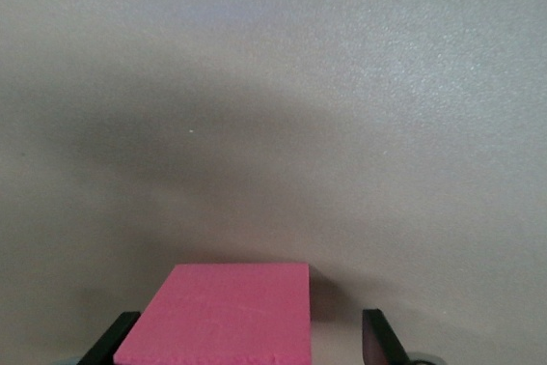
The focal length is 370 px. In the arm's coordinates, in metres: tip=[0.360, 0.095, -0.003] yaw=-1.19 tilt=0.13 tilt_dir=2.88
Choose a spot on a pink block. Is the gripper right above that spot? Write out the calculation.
Pink block: at (219, 343)
Spot straight below the gripper: (254, 314)
Gap right in the picture ≈ -0.002 m
Gap up in the picture ≈ 0.024 m (as if seen from straight overhead; perspective puts the point's pixel below the landing spot)
Picture right, in the arm's axes = (cos(yaw), sin(yaw)) = (cos(-1.19), sin(-1.19)) = (0.372, -0.928)
Picture up, in the arm's axes = (-sin(yaw), cos(yaw)) = (0.928, 0.372)
Move = gap right × picture right + gap up × picture up = -0.002 × (0.372, -0.928) + 0.024 × (0.928, 0.372) = (0.022, 0.011) m
Goal = tip + move = (0.360, 0.095) + (0.022, 0.011) = (0.382, 0.106) m
Distance to move = √(0.022² + 0.011²) = 0.025 m
Lined up (within 0.02 m)? 0.025 ≥ 0.02, so no
